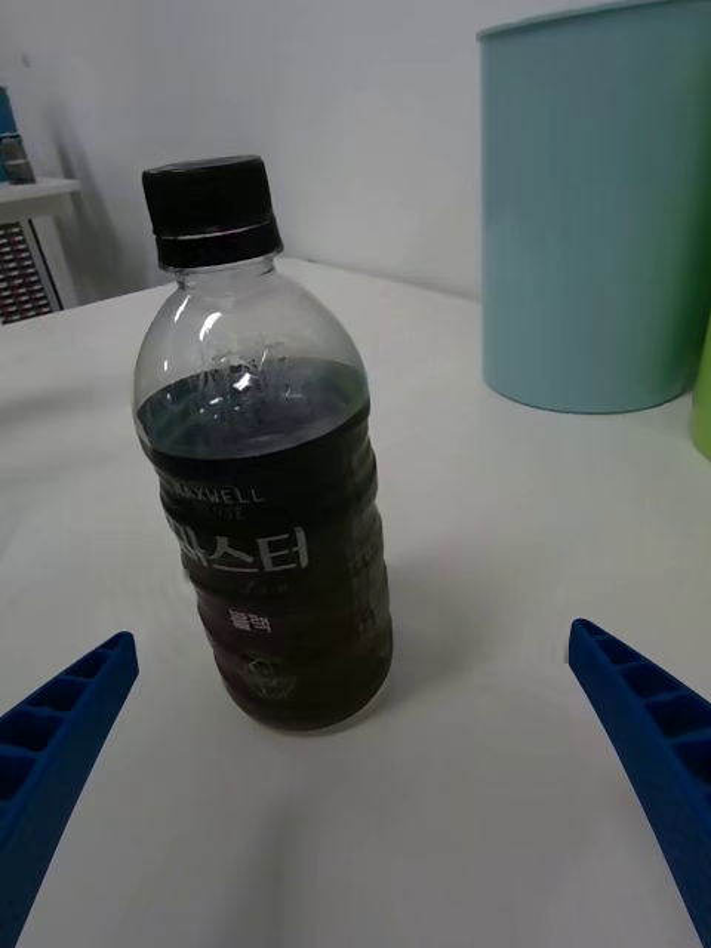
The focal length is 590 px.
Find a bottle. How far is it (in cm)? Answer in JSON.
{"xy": [255, 422], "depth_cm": 14.5}
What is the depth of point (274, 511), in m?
0.15
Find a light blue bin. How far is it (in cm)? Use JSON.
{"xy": [599, 159], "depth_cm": 31.4}
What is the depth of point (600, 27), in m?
0.28
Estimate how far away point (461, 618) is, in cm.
25.3
